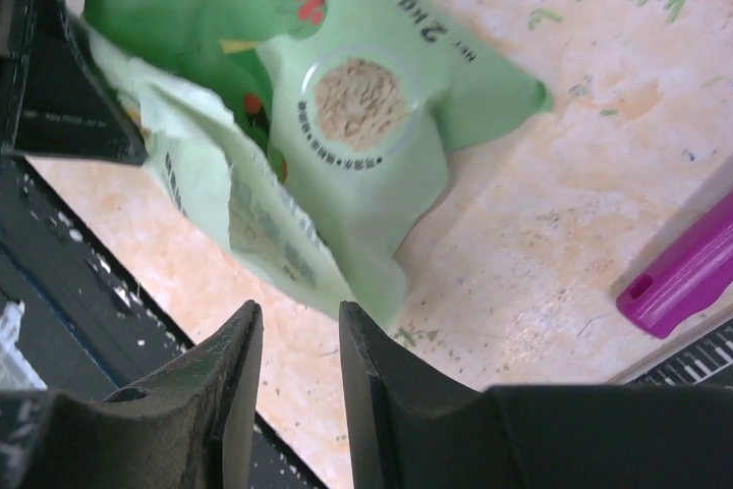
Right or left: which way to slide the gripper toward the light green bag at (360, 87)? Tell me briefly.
I'm going with right.

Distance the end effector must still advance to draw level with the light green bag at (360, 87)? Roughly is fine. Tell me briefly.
It's 10 centimetres.

